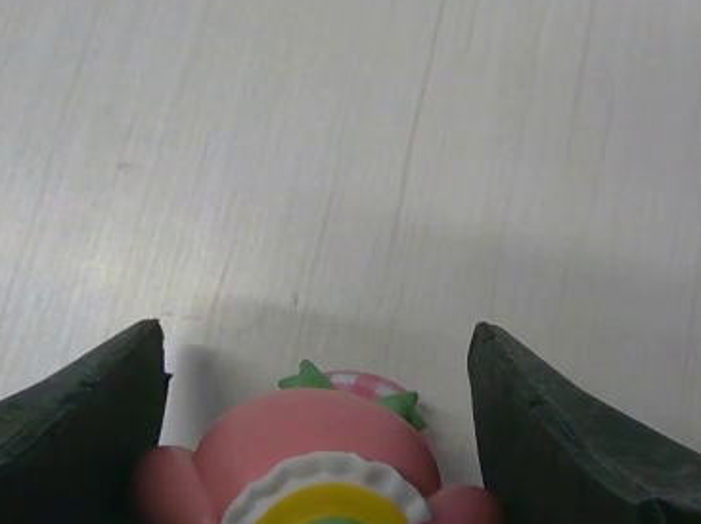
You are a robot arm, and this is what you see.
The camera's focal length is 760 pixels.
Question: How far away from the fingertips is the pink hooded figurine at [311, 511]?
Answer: 5.3 centimeters

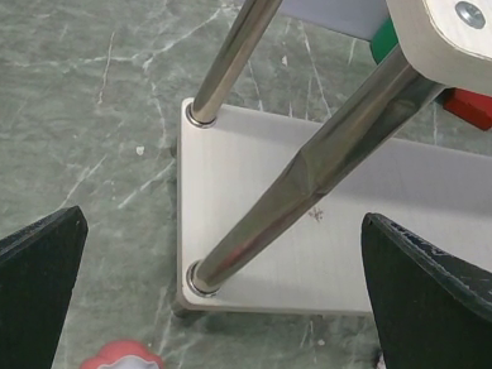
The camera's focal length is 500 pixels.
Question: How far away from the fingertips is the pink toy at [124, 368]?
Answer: 24.0 centimeters

